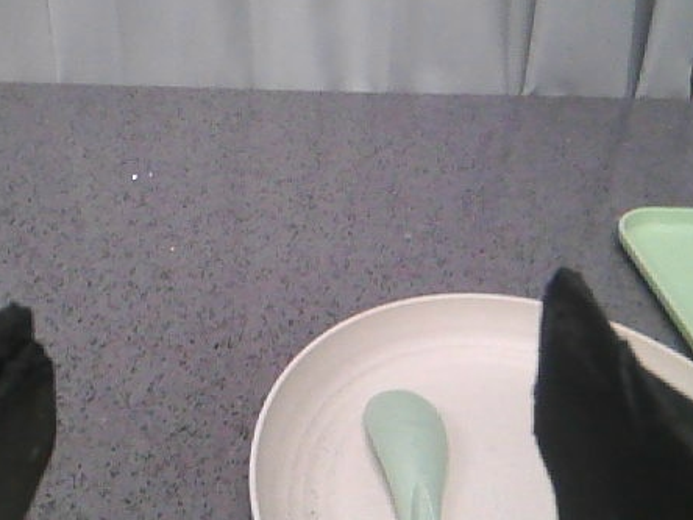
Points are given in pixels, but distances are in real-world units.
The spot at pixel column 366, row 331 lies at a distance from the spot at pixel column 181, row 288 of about 4.9in.
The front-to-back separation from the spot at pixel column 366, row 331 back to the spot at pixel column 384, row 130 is 10.3in.
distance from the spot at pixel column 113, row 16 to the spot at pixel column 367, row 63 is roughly 9.3in
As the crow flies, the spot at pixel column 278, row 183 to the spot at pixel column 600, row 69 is 14.1in.
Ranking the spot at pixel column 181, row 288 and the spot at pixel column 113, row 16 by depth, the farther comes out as the spot at pixel column 113, row 16.
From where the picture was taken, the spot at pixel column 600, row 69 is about 28.7in away.
